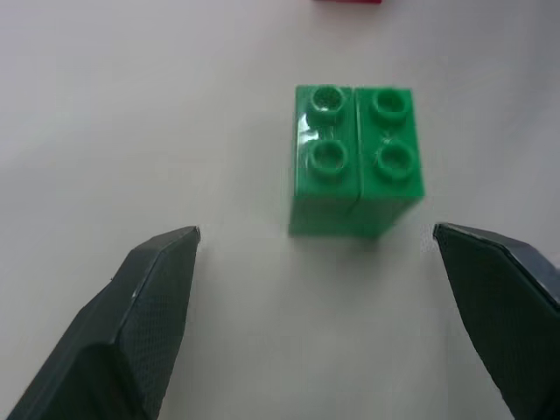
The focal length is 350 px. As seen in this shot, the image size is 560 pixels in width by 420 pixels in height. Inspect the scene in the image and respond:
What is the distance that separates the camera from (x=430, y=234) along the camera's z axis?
10.9 centimetres

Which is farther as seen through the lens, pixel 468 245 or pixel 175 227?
pixel 175 227

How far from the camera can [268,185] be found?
0.121 meters

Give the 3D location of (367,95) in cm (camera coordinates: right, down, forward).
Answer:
(2.4, -3.3, 9.7)

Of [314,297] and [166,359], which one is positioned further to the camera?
[314,297]

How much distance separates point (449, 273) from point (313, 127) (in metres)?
0.055

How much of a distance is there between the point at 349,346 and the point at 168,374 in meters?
0.053

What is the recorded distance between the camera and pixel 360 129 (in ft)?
0.306

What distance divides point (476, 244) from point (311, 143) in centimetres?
4.7

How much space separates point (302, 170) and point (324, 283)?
40mm

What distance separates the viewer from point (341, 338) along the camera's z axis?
0.338ft

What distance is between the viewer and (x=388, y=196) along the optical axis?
0.085 m

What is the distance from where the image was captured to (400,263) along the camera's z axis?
4.25 inches

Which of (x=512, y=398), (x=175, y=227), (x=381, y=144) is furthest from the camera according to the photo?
(x=175, y=227)

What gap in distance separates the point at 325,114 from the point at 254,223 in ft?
0.145

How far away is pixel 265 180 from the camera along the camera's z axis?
121 millimetres

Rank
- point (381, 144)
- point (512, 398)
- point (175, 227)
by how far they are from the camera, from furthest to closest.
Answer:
point (175, 227) > point (381, 144) > point (512, 398)

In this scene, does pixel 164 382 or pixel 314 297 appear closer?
pixel 164 382

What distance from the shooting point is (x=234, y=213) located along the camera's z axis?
11.8cm

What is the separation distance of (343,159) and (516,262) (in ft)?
0.143

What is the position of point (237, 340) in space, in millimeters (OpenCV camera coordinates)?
(-13, 39, 104)

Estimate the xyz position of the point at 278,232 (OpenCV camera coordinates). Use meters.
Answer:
(0.000, 0.007, 0.116)

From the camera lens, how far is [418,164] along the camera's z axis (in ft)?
0.289
